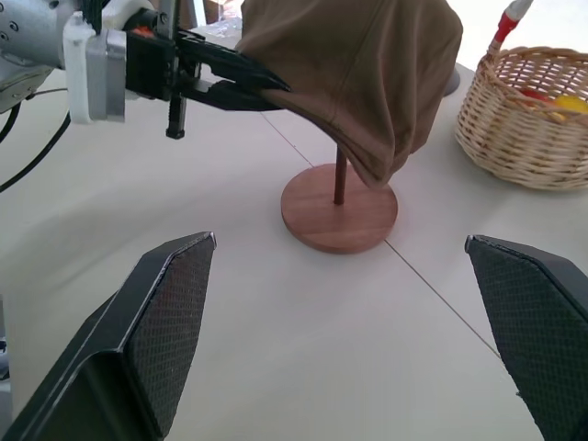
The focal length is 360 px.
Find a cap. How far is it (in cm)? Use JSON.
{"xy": [367, 68], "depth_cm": 24.4}
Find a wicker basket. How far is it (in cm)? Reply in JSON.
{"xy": [528, 115], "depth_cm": 39.9}
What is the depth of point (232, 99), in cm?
25.0
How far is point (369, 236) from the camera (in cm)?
40.4
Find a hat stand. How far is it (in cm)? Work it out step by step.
Location: (339, 209)
Edge pixels: (287, 183), (387, 235)
Size in pixels = √((387 - 287)² + (235 - 183)²) = 113 px
True size ≈ 13.7 cm
Distance = focal length × true size / size in pixels = 360 × 13.7 / 113 = 43.6 cm
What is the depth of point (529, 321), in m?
0.075
